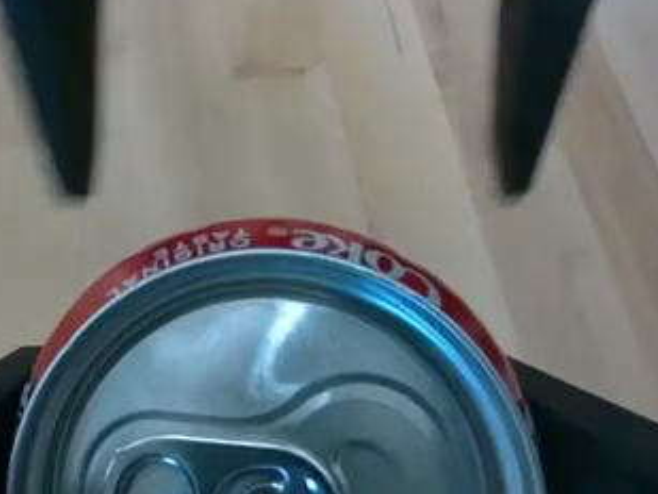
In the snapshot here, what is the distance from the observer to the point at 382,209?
30.6cm

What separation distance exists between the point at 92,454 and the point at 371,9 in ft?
1.000

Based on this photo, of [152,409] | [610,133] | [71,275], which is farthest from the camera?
[610,133]

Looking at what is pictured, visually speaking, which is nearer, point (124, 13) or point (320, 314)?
point (320, 314)

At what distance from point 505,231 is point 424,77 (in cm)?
8.0

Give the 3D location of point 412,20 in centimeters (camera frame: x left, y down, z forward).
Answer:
(-3.7, -10.6, 33.9)

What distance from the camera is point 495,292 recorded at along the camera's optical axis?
0.298 m

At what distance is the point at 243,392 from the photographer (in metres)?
0.072

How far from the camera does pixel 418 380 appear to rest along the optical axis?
0.074 metres

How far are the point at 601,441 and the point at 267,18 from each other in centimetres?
29.2

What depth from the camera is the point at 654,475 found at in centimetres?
7.4

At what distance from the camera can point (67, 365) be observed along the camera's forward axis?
0.227 ft

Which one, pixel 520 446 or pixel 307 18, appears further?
pixel 307 18

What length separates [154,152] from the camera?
0.308 m

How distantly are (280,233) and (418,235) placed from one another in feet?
0.766

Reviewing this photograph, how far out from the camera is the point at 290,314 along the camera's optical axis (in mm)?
73

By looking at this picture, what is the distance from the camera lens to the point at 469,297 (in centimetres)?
29.7

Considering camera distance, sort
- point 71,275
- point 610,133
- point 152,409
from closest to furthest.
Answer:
point 152,409 → point 71,275 → point 610,133

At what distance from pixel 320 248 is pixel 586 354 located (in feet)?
0.803

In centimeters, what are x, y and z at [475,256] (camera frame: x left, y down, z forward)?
(-5.9, 0.4, 30.2)

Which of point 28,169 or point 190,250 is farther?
point 28,169

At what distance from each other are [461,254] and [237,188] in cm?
9.8

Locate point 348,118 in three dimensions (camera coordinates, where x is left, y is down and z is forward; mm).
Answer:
(-7, -58, 319)
